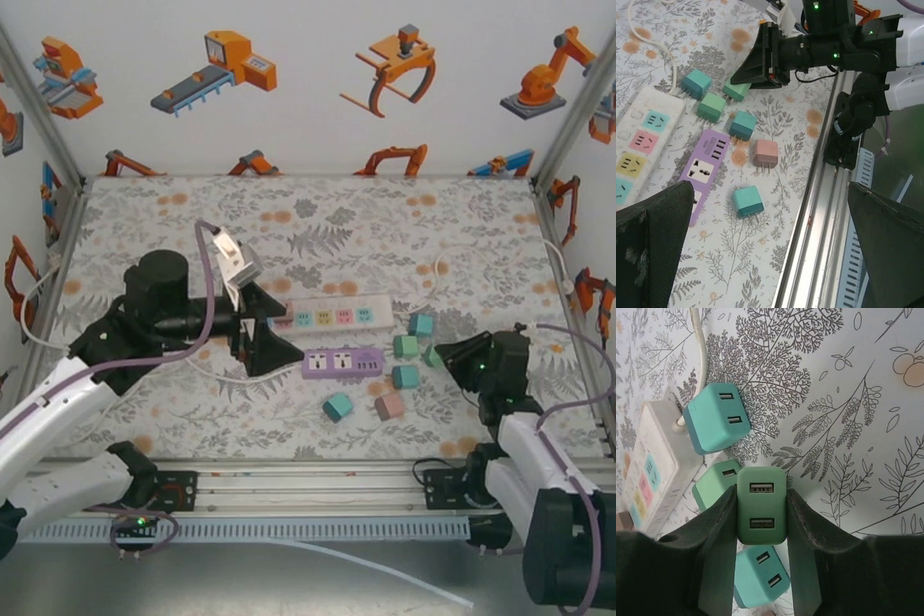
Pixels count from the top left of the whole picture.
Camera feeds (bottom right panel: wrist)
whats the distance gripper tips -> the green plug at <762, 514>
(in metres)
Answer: 0.023 m.
